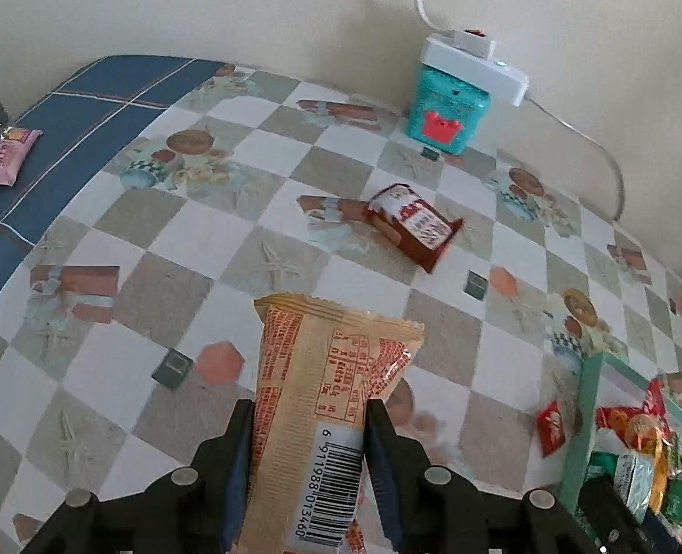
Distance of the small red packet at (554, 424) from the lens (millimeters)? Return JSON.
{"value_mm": 219}

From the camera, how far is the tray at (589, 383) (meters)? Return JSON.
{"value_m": 0.24}

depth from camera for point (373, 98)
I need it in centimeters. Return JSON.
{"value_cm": 43}

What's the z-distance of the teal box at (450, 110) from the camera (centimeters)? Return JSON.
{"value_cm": 34}

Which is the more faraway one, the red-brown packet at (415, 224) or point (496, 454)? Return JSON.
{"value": "red-brown packet at (415, 224)"}

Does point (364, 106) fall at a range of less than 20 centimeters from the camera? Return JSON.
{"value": false}

